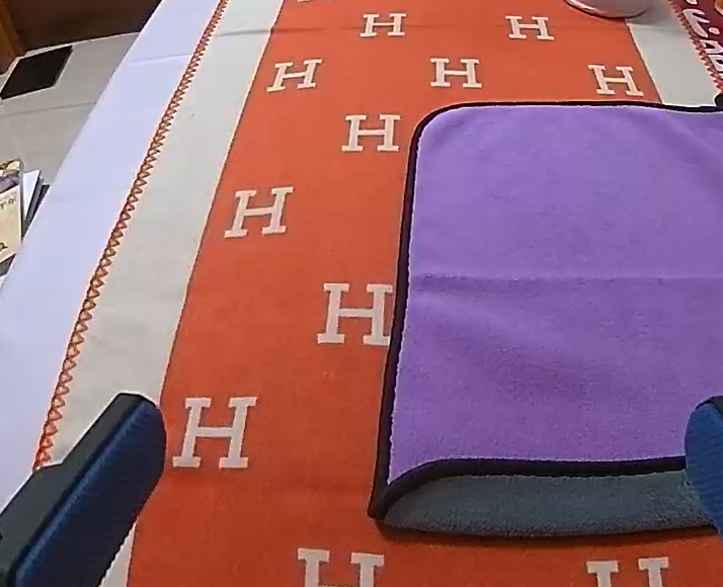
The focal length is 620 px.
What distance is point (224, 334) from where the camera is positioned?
1.303 feet

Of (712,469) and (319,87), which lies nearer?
(712,469)

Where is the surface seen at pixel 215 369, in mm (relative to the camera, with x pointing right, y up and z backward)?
(-91, -49, -382)

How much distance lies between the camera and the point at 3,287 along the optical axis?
1.444 ft

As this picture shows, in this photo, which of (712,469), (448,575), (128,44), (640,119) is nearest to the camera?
(712,469)

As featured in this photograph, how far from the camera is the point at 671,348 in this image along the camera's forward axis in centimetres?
34.8

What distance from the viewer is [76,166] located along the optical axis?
0.515 m

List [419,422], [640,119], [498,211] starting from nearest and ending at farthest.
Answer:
[419,422], [498,211], [640,119]

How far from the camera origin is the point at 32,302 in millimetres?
429

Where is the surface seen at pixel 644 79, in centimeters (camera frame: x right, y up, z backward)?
(26.1, 19.5, -51.0)

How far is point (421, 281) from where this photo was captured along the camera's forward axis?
0.399 meters

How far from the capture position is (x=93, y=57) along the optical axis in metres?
2.041

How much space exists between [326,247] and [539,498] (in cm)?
22.3

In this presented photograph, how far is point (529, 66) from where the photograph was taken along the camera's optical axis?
0.533 metres

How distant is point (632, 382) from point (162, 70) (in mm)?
525

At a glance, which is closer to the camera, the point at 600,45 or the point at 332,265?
the point at 332,265

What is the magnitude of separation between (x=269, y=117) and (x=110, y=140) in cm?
15.4

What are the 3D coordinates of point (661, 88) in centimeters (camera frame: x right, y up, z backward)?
(27.4, 18.4, -50.1)

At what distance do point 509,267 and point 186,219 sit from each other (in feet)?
0.792

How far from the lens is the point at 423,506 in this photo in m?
0.299

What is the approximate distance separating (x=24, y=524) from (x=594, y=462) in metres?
0.282

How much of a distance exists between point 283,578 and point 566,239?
0.279m
